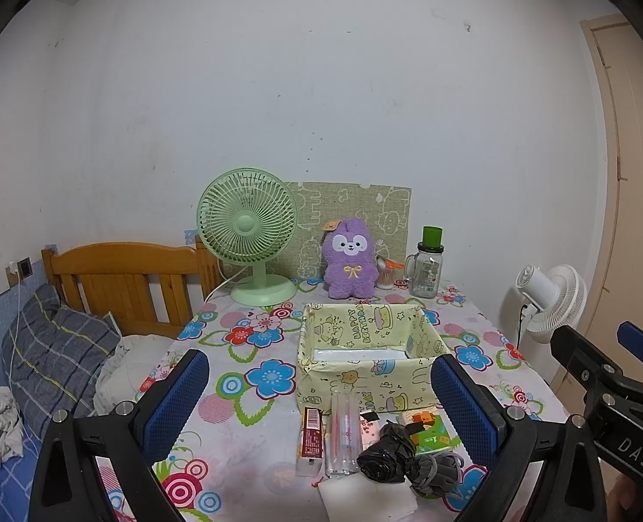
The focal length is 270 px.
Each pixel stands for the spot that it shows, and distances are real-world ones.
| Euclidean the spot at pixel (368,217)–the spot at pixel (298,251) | 227mm |
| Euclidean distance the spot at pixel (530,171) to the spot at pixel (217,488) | 1150mm |
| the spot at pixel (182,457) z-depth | 228mm |
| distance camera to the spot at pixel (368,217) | 761mm |
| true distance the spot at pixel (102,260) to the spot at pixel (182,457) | 851mm |
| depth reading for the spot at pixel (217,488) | 198mm |
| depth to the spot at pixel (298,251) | 788mm |
